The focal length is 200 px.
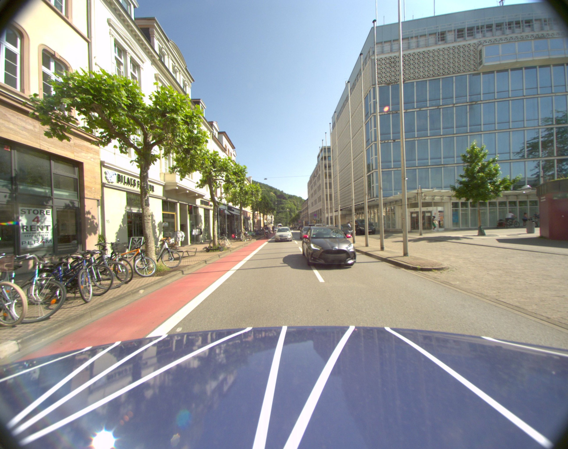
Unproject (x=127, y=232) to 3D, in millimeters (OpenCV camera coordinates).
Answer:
(-9232, 347, 11657)

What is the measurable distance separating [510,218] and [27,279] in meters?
35.6

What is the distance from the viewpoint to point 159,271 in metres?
7.11

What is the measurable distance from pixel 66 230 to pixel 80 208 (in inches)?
47.0

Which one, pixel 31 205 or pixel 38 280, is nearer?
pixel 38 280

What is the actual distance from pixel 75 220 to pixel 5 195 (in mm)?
2404

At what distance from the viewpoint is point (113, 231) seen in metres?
10.6

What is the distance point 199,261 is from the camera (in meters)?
9.85

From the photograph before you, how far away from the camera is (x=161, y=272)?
7.12 meters

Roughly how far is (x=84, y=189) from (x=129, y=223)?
16.1 ft

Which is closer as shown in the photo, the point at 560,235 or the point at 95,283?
the point at 95,283

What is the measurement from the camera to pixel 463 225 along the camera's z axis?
81.4 feet

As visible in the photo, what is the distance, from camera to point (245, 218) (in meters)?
44.3

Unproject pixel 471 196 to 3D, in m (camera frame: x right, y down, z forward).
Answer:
(13.75, -2.25, 14.75)

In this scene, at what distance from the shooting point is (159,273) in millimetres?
7018

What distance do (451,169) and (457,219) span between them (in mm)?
9963

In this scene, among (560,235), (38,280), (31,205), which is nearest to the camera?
(38,280)

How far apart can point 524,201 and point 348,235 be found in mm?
22759

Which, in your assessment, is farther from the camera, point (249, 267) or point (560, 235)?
point (560, 235)

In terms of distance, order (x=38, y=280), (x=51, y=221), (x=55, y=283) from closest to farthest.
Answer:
(x=38, y=280) < (x=55, y=283) < (x=51, y=221)

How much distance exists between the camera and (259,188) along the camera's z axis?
2158 cm

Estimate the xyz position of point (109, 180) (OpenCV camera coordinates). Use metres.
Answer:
(-9.18, -2.43, 10.41)

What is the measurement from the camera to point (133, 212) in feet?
40.1
